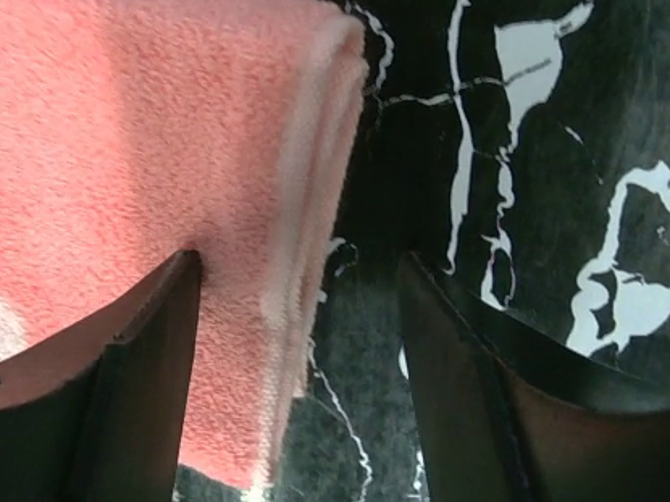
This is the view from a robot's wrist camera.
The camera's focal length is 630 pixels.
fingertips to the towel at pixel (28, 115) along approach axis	2 centimetres
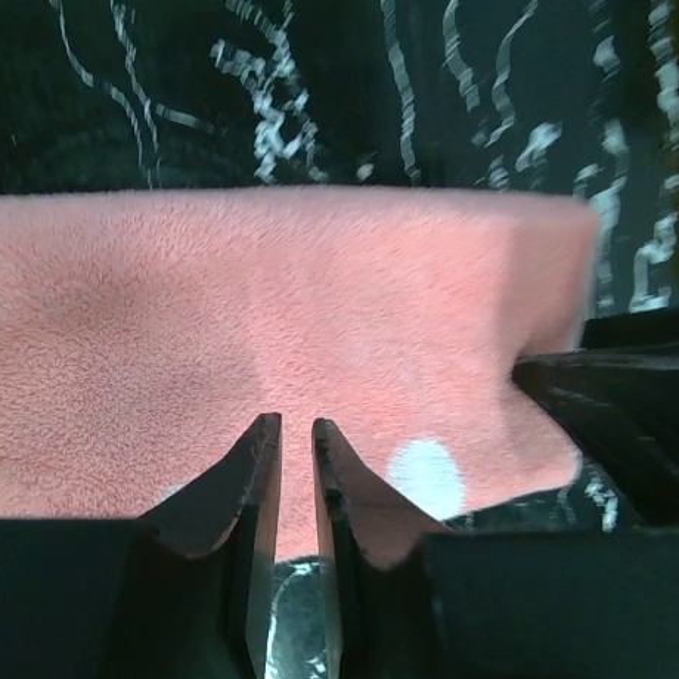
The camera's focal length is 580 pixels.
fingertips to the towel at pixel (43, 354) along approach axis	2 centimetres
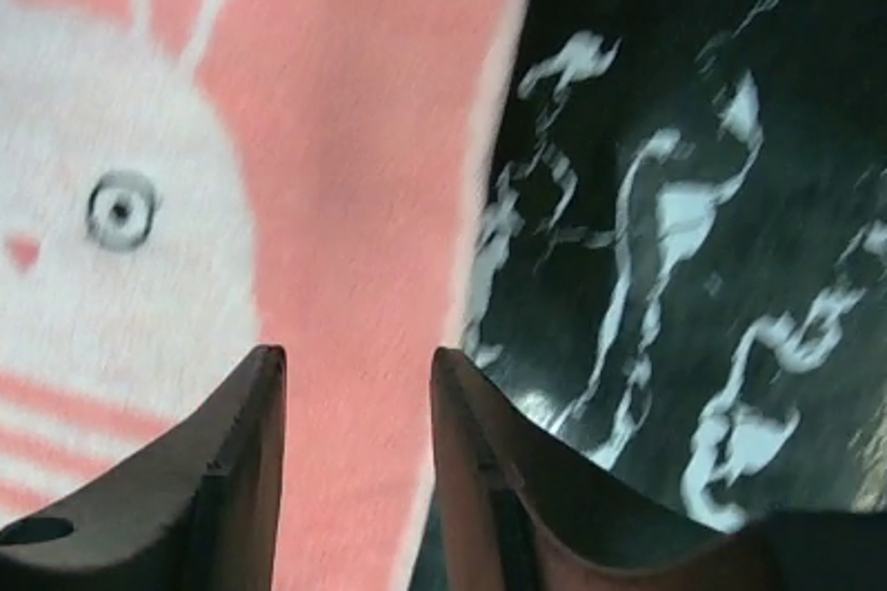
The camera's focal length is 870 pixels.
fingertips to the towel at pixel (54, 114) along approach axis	10 centimetres
